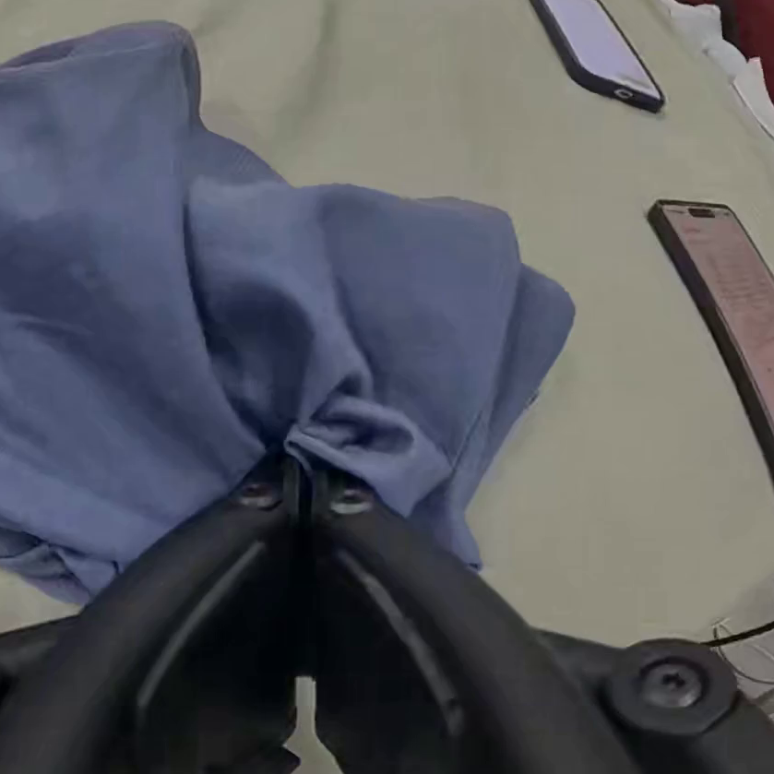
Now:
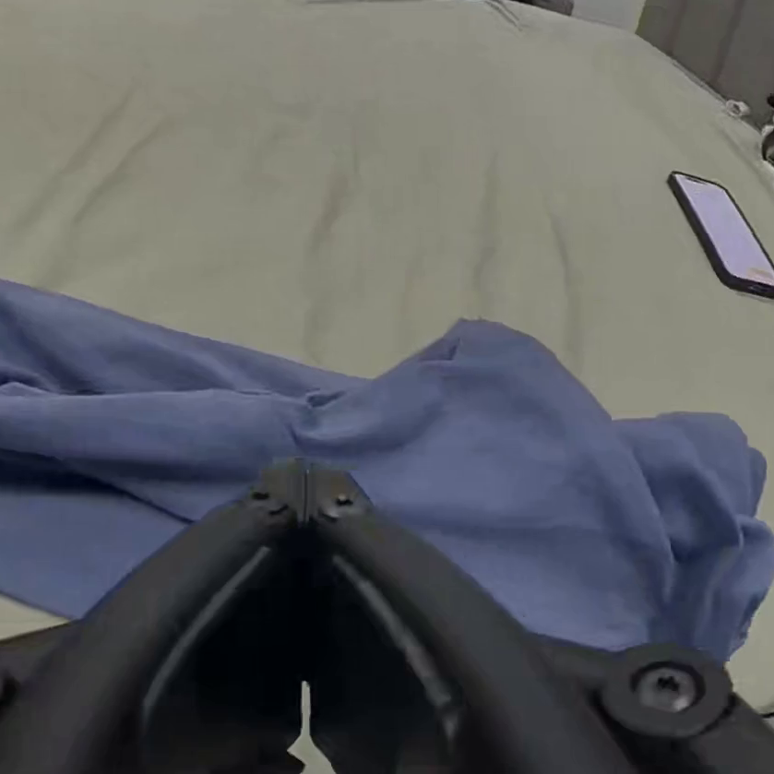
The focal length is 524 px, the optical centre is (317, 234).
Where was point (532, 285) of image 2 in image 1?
[269, 45]
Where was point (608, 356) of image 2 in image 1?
[361, 126]
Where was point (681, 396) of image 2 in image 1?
[476, 187]
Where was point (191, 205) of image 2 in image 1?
out of view
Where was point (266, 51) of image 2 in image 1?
out of view
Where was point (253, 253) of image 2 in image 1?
out of view
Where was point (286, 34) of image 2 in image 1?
out of view
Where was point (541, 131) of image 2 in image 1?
out of view
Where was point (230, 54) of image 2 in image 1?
out of view
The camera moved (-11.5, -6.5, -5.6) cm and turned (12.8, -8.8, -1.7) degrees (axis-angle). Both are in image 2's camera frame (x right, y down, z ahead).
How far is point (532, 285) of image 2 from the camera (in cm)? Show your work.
Match in image 1: (269, 45)
Lens distortion: too large to triangulate
Estimated depth ≈ 30.3 cm
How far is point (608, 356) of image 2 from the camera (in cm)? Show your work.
Match in image 1: (361, 126)
Lens distortion: too large to triangulate
Estimated depth ≈ 26.4 cm
